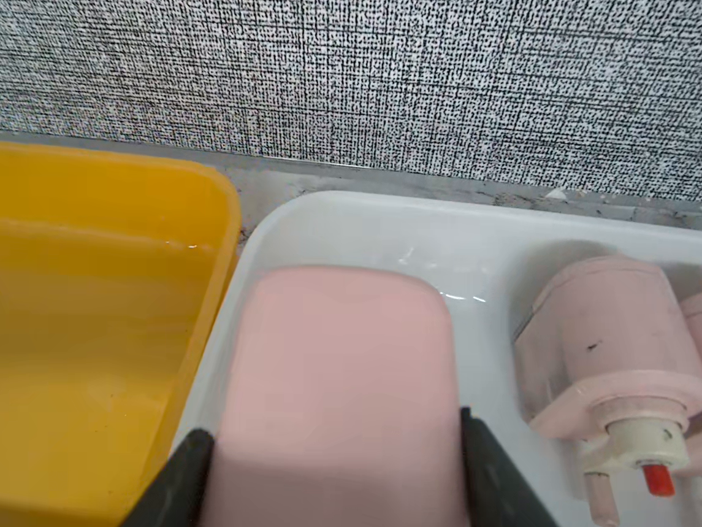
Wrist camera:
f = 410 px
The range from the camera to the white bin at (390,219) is 252 mm.
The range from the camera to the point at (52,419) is 252 mm.
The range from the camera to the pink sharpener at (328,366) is 92 mm.
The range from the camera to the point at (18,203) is 302 mm.
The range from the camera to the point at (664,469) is 183 mm.
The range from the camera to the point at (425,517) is 85 mm.
